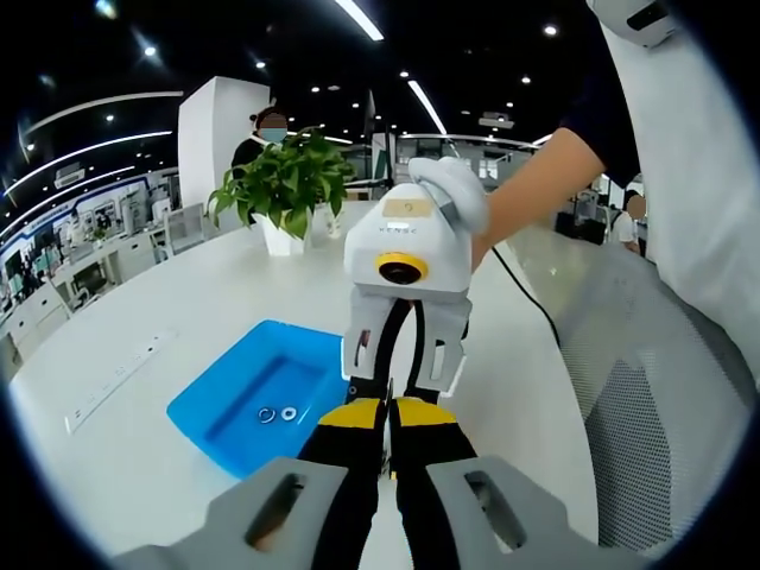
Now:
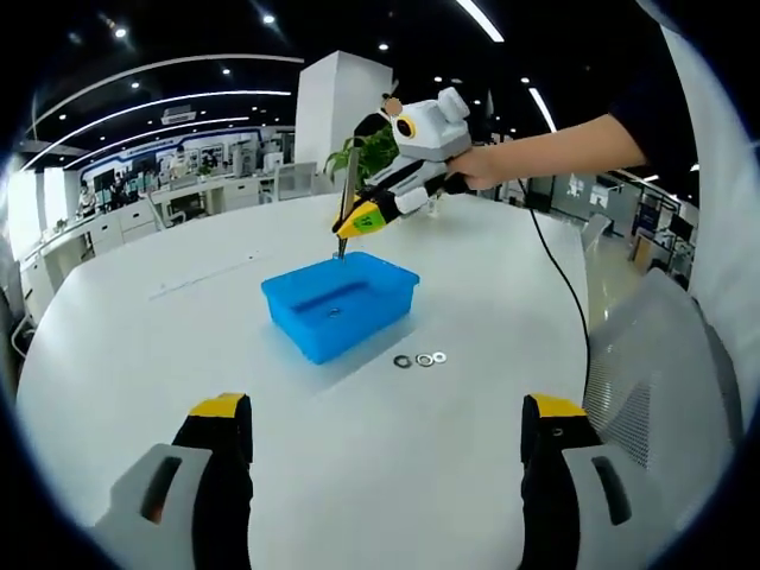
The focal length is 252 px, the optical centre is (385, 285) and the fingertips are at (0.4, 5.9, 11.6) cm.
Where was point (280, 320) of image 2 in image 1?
[203, 448]
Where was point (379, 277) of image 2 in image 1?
[298, 346]
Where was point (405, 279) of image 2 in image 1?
[330, 343]
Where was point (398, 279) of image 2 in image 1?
[322, 345]
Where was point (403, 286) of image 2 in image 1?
[332, 356]
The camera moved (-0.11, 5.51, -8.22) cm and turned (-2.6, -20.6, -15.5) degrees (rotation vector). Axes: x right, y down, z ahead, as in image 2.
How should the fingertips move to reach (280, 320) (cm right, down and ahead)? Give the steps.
In image 1: (203, 448)
Lens distortion: too large to triangulate
Estimated depth ≈ 26.4 cm
Right of the camera ≈ -11.7 cm
Down from the camera ≈ 3.8 cm
Offset = (right, down, depth) − fingertips = (-11.7, 3.8, 26.4) − (0.4, 5.9, 11.6) = (-12.1, -2.1, 14.8) cm
If I closed now, would that point be between the fingertips? no
